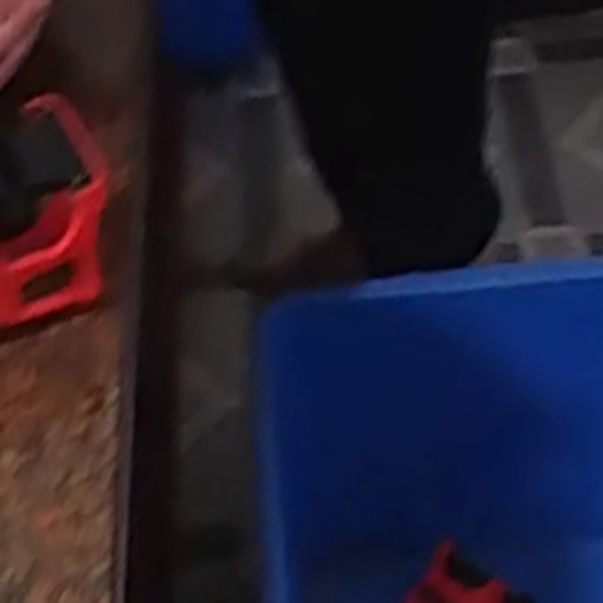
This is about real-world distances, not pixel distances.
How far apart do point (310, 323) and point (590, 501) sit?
1.199 ft

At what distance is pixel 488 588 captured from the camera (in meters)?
1.18

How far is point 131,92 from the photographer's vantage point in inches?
36.96

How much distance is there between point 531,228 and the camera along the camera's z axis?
1705mm

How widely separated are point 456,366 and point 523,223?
2.116 feet

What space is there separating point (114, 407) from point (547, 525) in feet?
2.38

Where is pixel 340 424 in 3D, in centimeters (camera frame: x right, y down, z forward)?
(3.7, 11.6, 116.8)

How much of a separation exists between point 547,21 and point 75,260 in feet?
4.12

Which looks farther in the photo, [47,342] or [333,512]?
[333,512]

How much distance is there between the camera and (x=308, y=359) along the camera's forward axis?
1.12 meters

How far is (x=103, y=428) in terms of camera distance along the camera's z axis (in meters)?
0.62

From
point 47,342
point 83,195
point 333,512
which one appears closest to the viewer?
point 83,195

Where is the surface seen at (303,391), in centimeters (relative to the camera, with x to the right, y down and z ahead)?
(0.2, 8.3, 114.8)

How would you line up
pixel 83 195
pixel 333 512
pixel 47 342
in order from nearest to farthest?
pixel 83 195, pixel 47 342, pixel 333 512

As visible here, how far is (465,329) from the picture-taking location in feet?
3.51

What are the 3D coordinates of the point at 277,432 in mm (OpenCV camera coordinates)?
(-23, 125, 1186)

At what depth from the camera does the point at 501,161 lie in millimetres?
1670

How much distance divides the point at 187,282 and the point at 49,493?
0.98m

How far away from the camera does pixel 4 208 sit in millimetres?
621

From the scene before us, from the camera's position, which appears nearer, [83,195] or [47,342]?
[83,195]

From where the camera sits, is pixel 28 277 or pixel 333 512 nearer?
pixel 28 277

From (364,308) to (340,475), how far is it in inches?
8.59

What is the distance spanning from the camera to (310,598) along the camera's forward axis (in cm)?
115.7
